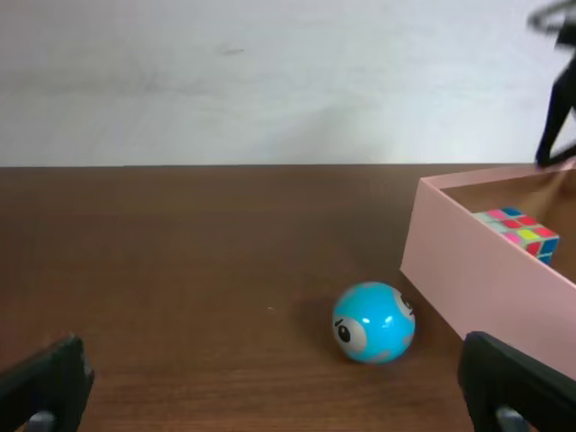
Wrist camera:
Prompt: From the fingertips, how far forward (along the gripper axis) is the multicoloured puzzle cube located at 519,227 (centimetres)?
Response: Around 24.3 cm forward.

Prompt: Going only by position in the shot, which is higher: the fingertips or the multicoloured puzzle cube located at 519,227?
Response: In the shot, the multicoloured puzzle cube located at 519,227 appears higher than the fingertips.

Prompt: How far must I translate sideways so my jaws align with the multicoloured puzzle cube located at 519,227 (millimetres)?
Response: About 220 mm to the right, I think.

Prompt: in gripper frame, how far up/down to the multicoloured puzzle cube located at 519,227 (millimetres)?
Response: The gripper should go 92 mm down.

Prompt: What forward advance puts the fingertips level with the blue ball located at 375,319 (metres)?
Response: About 0.137 m along the axis.

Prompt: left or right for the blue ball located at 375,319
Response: The blue ball located at 375,319? right.

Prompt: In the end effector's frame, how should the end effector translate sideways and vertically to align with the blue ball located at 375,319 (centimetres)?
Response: Move the gripper 6.6 cm to the right and 10.7 cm down.

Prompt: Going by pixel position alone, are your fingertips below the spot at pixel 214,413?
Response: No.

